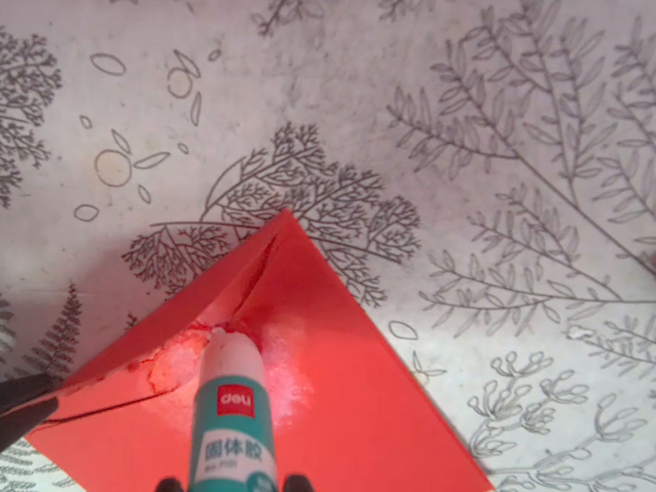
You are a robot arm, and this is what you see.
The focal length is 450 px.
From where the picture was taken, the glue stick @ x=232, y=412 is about 9.3 cm away.
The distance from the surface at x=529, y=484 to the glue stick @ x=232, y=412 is 12.1 cm.
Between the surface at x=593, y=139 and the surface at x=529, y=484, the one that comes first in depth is the surface at x=593, y=139.
